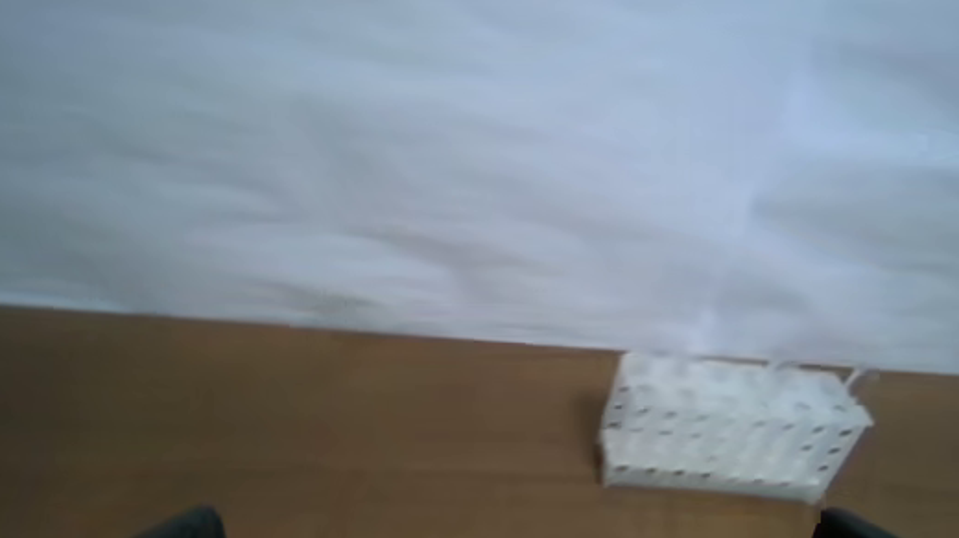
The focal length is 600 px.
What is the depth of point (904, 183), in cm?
53.3
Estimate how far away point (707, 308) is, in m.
0.59
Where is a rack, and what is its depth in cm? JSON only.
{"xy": [731, 426], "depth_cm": 43.3}
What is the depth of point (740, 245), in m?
0.56
